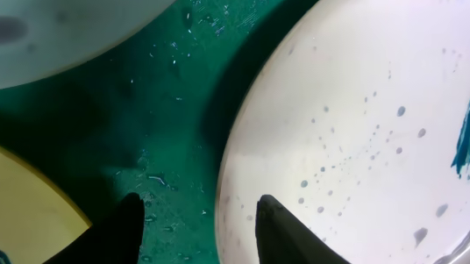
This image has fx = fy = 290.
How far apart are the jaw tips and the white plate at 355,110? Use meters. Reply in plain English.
The gap between the jaw tips and the white plate at 355,110 is about 0.078 meters.

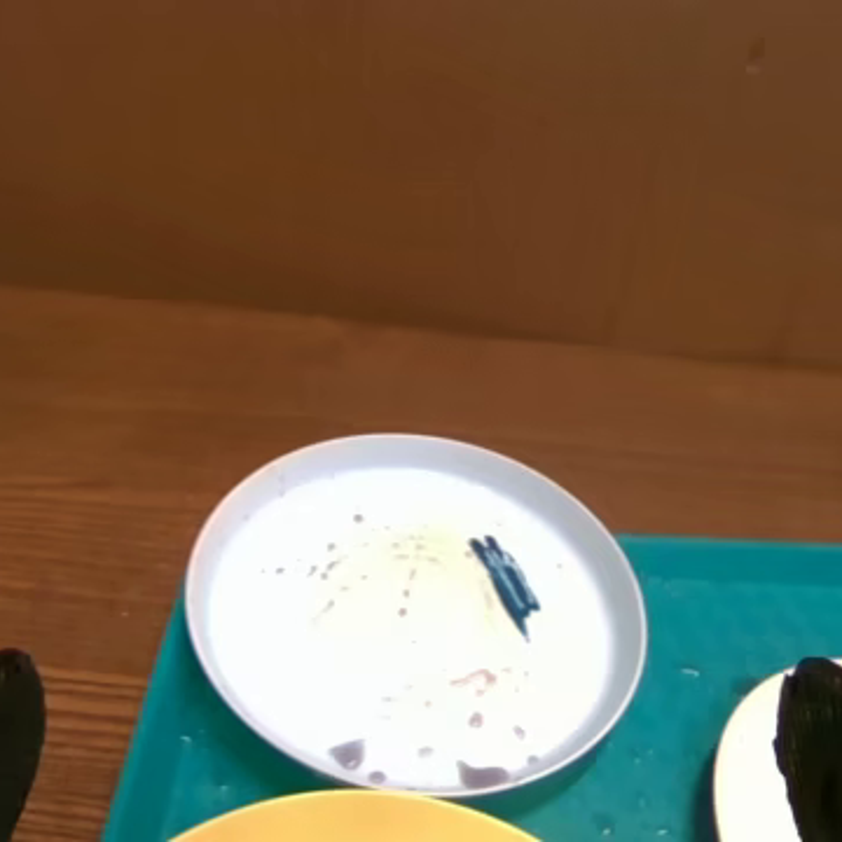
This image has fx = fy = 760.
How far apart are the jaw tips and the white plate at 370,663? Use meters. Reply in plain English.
The gap between the jaw tips and the white plate at 370,663 is about 0.214 meters.

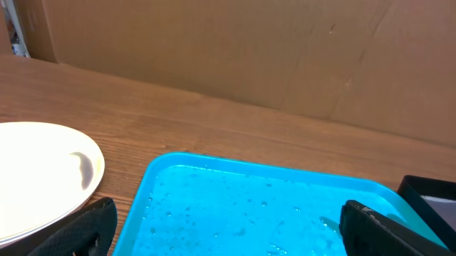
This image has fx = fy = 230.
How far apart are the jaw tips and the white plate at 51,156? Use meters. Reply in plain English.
The gap between the jaw tips and the white plate at 51,156 is about 0.319 meters.

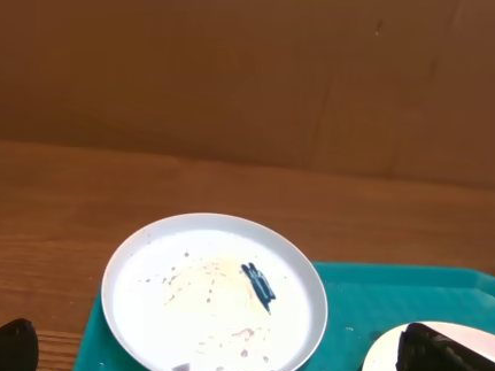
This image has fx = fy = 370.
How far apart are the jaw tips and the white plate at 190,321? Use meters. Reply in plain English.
The gap between the jaw tips and the white plate at 190,321 is about 0.217 meters.

